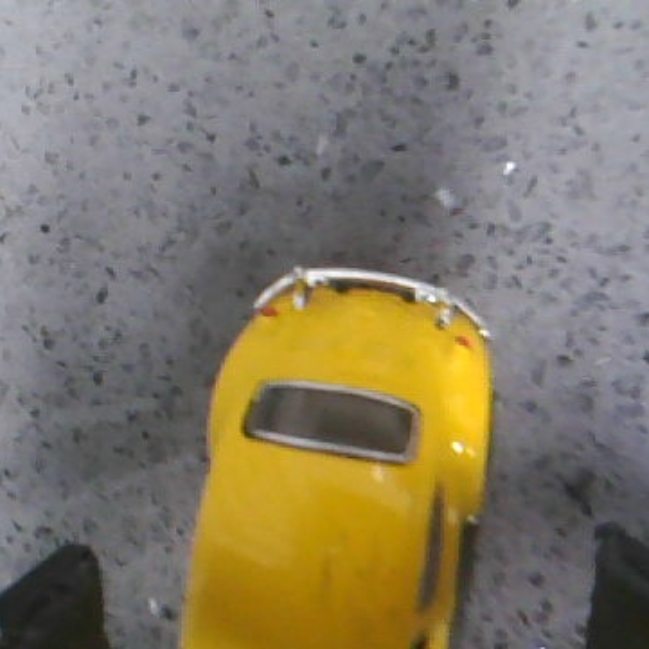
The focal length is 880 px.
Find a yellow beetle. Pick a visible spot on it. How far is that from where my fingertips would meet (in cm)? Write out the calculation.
Where the fingertips would meet: pixel (336, 647), depth ~ 11.6 cm
Yellow beetle: pixel (347, 432), depth ~ 12.9 cm
Forward = object depth - fingertip depth = 12.9 - 11.6 = 1.3 cm
Right of the fingertips ~ 0.2 cm
Down from the fingertips ~ -2.8 cm
Distance = sqrt(forward**2 + right**2 + down**2) = sqrt(1.3**2 + 0.2**2 + (-2.8)**2) = 3.1 cm
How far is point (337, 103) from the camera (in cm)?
15.9
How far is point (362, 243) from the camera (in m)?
0.159
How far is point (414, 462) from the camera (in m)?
0.128
